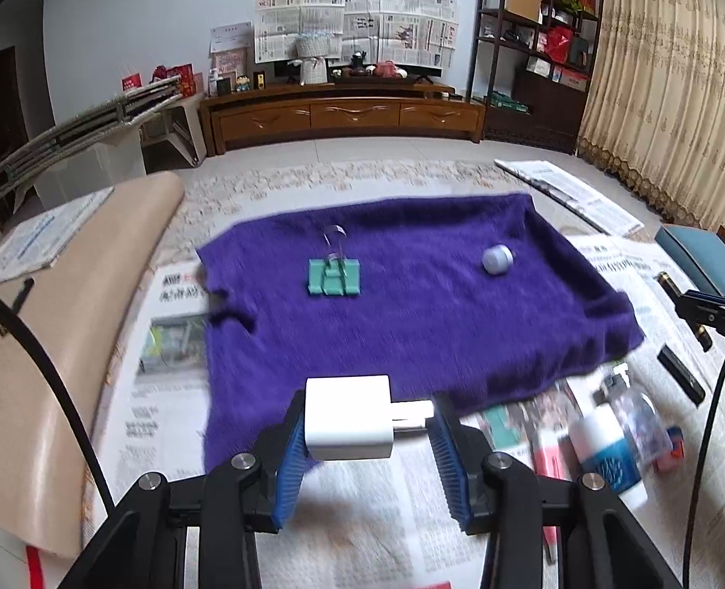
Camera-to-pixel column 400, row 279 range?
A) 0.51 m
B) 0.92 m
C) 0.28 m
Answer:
C)
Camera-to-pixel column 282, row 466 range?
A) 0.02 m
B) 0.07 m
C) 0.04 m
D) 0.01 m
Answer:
B)
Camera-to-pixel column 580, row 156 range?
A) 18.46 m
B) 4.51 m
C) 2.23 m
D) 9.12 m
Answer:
C)
